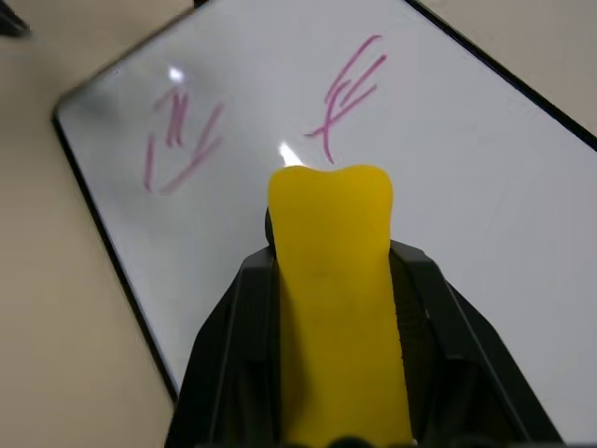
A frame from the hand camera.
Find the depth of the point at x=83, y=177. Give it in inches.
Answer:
7.7
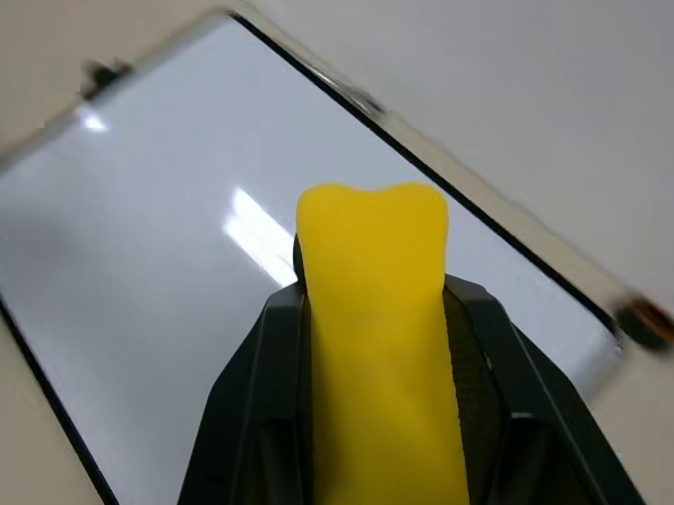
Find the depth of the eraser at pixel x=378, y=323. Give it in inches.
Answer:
3.4
